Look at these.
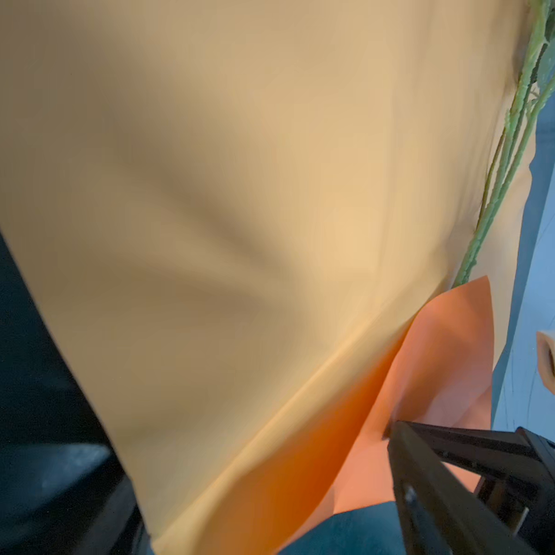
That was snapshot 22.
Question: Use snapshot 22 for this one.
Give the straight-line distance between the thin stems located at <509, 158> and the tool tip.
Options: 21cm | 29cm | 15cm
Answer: 29cm

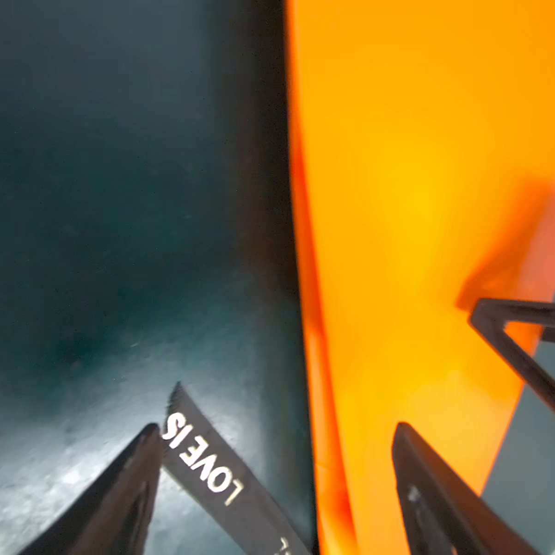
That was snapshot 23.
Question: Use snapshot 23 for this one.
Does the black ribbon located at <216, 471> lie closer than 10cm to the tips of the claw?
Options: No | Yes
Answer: Yes

